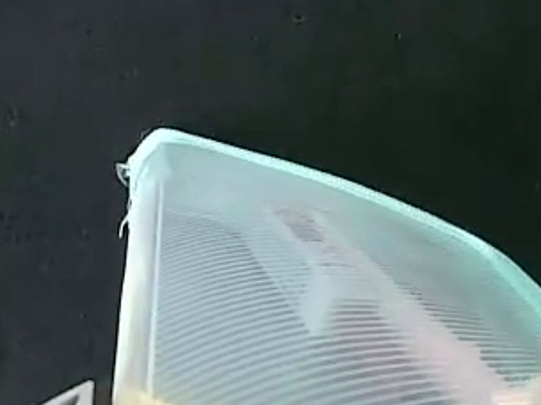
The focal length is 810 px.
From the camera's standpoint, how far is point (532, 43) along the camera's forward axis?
0.240 metres

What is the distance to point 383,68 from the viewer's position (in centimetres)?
23.2

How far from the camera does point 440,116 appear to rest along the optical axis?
23.6 cm

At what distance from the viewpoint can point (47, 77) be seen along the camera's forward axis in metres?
0.212

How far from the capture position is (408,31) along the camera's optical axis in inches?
9.16

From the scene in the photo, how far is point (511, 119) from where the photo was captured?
9.47 inches

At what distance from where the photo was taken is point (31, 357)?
214 mm

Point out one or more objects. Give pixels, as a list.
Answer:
- translucent pouch (360, 379)

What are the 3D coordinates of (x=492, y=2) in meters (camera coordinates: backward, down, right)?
(-0.237, -0.053, 0.058)

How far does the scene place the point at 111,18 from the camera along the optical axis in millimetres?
215

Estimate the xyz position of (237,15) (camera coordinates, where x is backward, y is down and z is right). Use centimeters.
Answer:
(-22.3, -5.0, -0.9)
